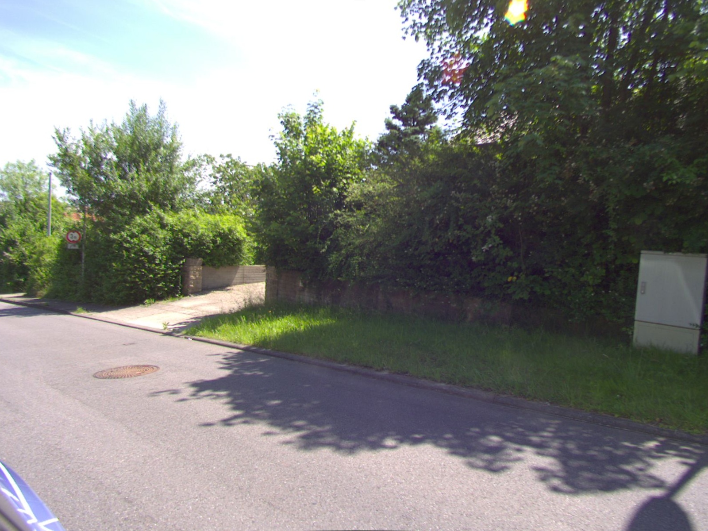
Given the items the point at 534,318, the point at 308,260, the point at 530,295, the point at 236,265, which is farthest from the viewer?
the point at 236,265

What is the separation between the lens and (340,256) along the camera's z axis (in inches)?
405

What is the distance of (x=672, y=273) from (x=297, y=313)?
7157 mm

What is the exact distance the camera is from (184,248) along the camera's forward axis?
16.9 metres

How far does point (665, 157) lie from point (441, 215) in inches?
132

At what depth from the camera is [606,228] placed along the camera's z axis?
6838mm

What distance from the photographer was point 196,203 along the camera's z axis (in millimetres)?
20339

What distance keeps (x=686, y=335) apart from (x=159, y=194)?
59.8 ft

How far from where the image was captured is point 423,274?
29.4ft

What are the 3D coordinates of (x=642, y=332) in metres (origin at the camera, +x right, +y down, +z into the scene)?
(4.10, 0.93, 6.19)

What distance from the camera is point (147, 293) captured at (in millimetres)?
15748

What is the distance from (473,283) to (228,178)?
1894cm

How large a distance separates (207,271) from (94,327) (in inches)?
239

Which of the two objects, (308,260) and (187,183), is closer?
(308,260)

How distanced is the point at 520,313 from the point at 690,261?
8.50 ft

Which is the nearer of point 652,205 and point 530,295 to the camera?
point 652,205

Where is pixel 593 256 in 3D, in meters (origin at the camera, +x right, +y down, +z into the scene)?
(3.81, -0.14, 6.95)

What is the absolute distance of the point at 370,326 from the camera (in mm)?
8083

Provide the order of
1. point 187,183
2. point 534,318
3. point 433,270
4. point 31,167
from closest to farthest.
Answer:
point 534,318
point 433,270
point 187,183
point 31,167

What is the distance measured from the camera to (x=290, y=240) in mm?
11014

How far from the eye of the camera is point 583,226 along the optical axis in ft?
21.9

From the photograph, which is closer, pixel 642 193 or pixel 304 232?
pixel 642 193

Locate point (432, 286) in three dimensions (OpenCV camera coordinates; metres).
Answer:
(1.58, 0.40, 8.81)
